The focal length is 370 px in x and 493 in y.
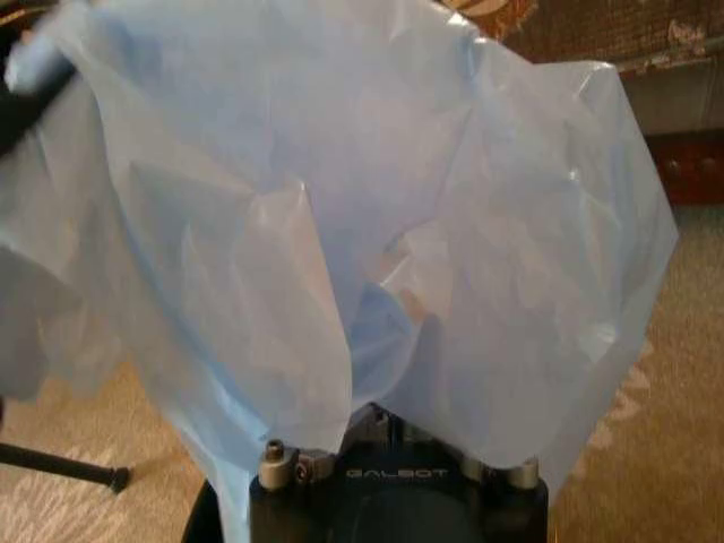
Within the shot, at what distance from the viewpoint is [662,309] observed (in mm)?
543

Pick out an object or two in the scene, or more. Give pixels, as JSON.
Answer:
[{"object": "bag", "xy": [375, 192]}]
